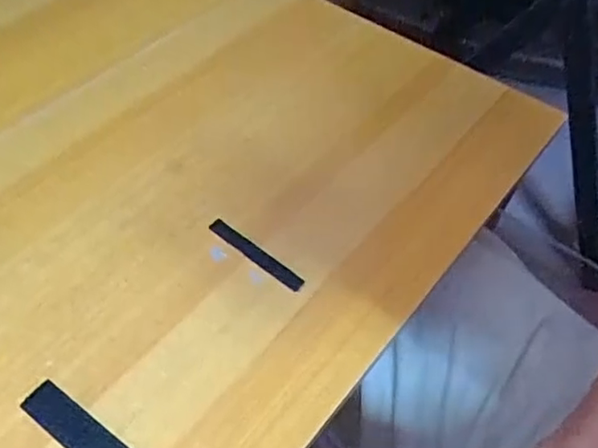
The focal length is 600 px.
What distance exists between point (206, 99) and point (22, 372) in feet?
0.812

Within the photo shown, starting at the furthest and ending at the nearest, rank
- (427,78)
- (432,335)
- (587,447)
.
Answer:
1. (427,78)
2. (432,335)
3. (587,447)

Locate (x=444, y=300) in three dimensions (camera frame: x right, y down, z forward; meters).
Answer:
(0.102, 0.054, 0.426)

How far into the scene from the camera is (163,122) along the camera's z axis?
1.410 feet

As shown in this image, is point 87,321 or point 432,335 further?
point 432,335

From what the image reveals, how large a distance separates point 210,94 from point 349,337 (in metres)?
0.233

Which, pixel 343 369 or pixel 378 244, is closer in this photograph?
pixel 343 369

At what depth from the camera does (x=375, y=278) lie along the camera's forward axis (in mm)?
366

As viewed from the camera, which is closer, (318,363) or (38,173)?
(318,363)

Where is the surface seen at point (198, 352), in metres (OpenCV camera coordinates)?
(-0.055, 0.070, 0.321)

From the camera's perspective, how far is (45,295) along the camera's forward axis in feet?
1.091

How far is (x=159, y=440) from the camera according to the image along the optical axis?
0.288m

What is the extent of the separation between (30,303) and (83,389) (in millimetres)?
65

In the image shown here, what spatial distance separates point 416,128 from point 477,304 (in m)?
0.163

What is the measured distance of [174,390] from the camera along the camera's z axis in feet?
1.002

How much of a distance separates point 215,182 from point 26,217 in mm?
123

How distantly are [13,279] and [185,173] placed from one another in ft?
0.424

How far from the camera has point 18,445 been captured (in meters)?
0.278

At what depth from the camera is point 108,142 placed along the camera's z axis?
0.412m

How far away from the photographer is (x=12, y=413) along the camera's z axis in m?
0.288

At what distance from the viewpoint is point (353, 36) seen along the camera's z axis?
531 millimetres

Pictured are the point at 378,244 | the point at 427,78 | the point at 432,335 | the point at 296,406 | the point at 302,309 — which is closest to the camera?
the point at 296,406

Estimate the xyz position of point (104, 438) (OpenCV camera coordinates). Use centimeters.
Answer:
(-9.6, 10.7, 28.5)
